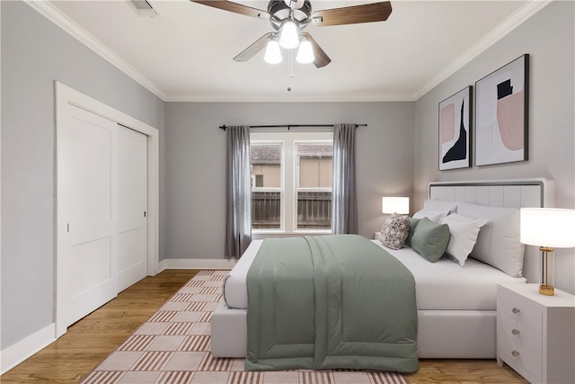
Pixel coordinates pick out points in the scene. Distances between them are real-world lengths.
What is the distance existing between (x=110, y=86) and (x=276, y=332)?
2994 millimetres

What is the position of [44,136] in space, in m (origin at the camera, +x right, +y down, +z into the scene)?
(-1.94, -0.44, 2.16)

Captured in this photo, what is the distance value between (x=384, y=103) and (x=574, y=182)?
9.09 feet

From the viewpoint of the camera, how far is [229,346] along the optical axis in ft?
6.35

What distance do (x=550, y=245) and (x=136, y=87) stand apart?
4.25m

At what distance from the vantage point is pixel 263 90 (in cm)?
396

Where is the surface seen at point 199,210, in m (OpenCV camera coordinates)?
(-1.38, 0.30, 4.27)

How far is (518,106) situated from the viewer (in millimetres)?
2211

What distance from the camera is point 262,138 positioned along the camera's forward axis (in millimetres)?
4309

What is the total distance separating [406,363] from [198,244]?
3.32 meters

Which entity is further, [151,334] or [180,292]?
[180,292]

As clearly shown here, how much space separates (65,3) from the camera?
2.13m

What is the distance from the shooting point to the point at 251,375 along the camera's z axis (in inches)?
71.1

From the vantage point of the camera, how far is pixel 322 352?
1834mm

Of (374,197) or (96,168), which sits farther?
(374,197)

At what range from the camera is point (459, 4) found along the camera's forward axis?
6.96ft

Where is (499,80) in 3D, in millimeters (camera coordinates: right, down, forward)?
(1893, -997, 2428)

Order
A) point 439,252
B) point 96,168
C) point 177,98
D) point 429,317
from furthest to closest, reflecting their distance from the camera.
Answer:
point 177,98 → point 96,168 → point 439,252 → point 429,317

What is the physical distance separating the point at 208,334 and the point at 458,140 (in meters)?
3.23

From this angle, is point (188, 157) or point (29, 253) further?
point (188, 157)

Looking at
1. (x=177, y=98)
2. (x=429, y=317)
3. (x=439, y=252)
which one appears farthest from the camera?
(x=177, y=98)

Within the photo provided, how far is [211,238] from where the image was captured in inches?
168

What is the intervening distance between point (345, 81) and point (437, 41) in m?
1.18
